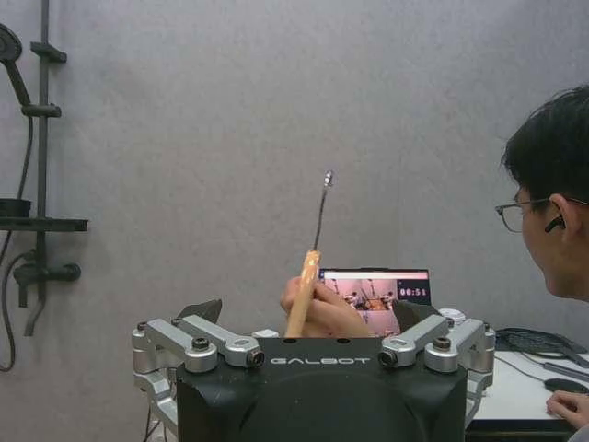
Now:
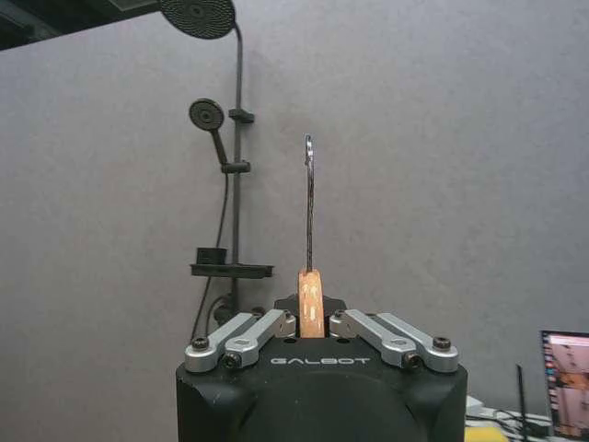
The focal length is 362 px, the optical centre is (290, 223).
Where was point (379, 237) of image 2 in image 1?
[198, 193]
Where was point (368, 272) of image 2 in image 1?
[187, 226]
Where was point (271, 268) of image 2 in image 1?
[86, 222]
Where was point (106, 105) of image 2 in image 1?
out of view
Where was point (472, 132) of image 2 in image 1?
[283, 101]
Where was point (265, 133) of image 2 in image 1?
[80, 76]
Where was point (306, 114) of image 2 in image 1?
[128, 63]
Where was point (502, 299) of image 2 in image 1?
[300, 248]
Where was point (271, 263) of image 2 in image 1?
[85, 217]
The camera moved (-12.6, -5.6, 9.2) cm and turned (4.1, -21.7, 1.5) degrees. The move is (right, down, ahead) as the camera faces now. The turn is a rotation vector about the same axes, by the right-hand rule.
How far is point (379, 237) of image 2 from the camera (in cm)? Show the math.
Match in image 1: (198, 193)
Lens distortion: small
Corrected for the turn = (198, 193) rotated by (-4.1, 21.7, -1.5) degrees = (337, 220)
Shift in x = 337 - 379 = -42 px
Pixels from centre = 337 - 290 = 47 px
Depth = (focal length * move right - pixels from centre * move ahead) / shift = (362 * (-12.6) - 47 * 9.2) / (-42) = (-4561.2 - 432.4) / (-42) = -4993.6 / (-42) = 118.9 cm
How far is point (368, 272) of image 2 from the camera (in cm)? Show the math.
Match in image 1: (187, 226)
Lens distortion: small
Corrected for the turn = (187, 226) rotated by (-4.1, 21.7, -1.5) degrees = (327, 253)
Shift in x = 327 - 368 = -41 px
Pixels from centre = 327 - 290 = 37 px
Depth = (focal length * move right - pixels from centre * move ahead) / shift = (362 * (-12.6) - 37 * 9.2) / (-41) = (-4561.2 - 340.4) / (-41) = -4901.6 / (-41) = 119.6 cm
